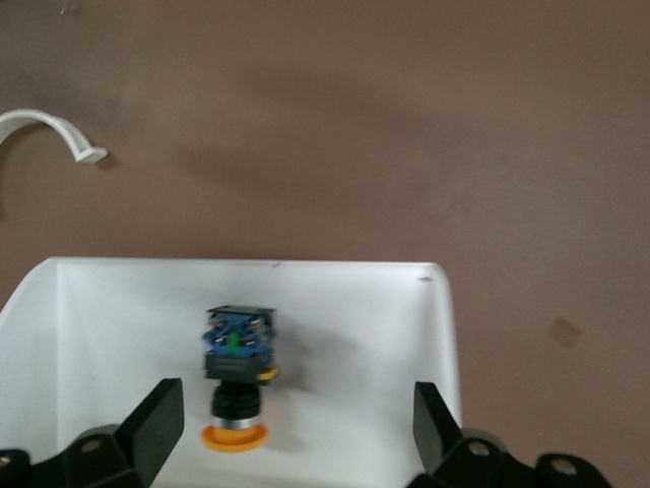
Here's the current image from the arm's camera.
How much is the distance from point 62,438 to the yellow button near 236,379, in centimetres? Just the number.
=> 13.2
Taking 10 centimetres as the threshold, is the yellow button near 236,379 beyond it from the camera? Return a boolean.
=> True
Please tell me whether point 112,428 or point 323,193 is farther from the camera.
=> point 323,193
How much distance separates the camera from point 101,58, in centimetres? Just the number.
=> 48.0
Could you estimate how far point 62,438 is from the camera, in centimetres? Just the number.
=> 25.7
